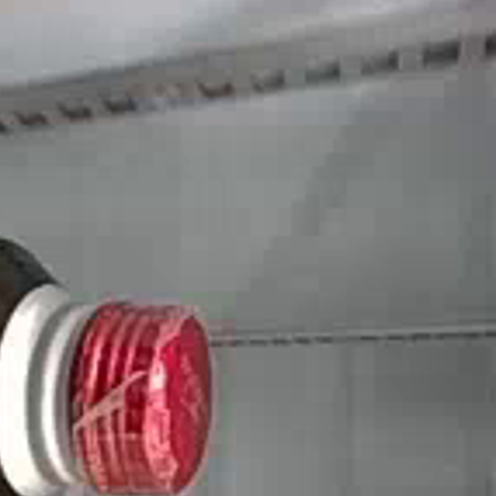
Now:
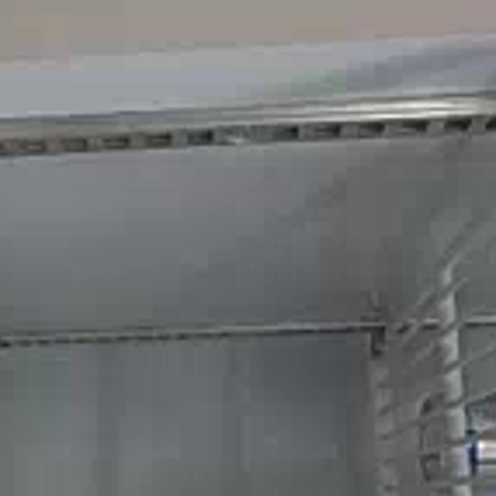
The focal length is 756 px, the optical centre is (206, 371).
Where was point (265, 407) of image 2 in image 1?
[379, 422]
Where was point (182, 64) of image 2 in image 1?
[40, 11]
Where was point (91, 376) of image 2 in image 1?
hidden
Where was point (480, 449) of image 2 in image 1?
out of view
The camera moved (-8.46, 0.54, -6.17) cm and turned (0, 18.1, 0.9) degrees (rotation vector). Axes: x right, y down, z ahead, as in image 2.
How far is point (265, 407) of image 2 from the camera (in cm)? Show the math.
Same point in image 1: (379, 422)
Lens distortion: small
With the camera's turn undone = (379, 422) rotated by (0, -18.1, -0.9) degrees = (138, 420)
Shift in x = 138 - 265 = -127 px
Pixels from centre = 138 - 206 = -68 px
Depth = (focal length × move right - pixels from centre × move ahead) / shift = (756 × (-8.46) - (-68) × (-6.17)) / (-127) = (-6395.76 - 419.56) / (-127) = -6815.32 / (-127) = 53.7 cm
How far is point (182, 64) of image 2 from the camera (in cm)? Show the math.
Same point in image 1: (40, 11)
Lens distortion: small
With the camera's turn undone = (40, 11) rotated by (0, -18.1, -0.9) degrees = (-246, -32)
Shift in x = -246 - 182 = -428 px
Pixels from centre = -246 - 206 = -452 px
Depth = (focal length × move right - pixels from centre × move ahead) / shift = (756 × (-8.46) - (-452) × (-6.17)) / (-428) = (-6395.76 - 2788.84) / (-428) = -9184.6 / (-428) = 21.5 cm
